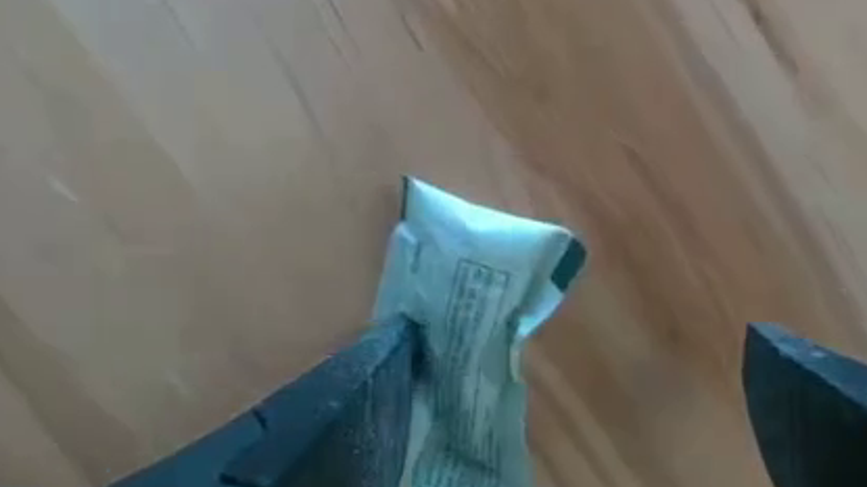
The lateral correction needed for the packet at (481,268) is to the left.
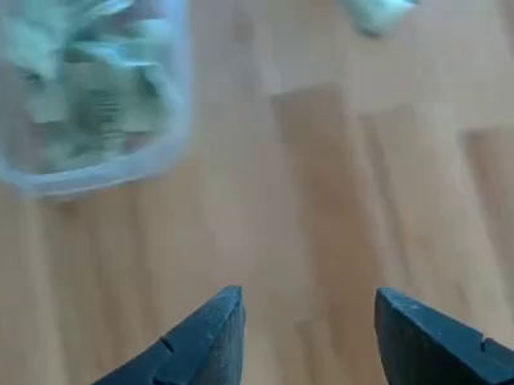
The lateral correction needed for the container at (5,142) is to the left.
